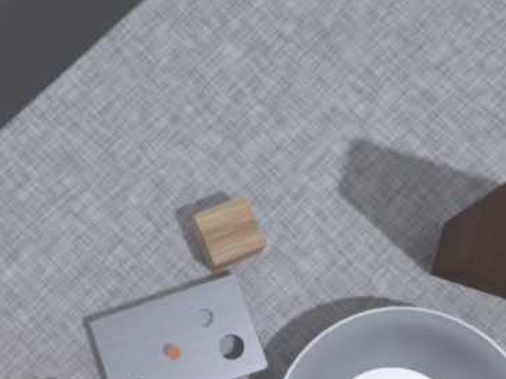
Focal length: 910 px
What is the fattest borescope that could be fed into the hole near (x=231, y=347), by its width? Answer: 13 mm
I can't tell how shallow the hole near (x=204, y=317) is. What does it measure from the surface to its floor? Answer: 4 mm
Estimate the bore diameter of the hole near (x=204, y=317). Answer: 9 mm
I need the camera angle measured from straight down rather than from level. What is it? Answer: 14 degrees
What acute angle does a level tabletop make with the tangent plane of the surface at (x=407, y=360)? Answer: 29 degrees
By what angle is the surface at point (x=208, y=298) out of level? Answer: 0 degrees
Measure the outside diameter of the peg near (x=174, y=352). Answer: 6 mm
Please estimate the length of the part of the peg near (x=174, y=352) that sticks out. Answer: 7 mm
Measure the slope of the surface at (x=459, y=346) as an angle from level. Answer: 44 degrees
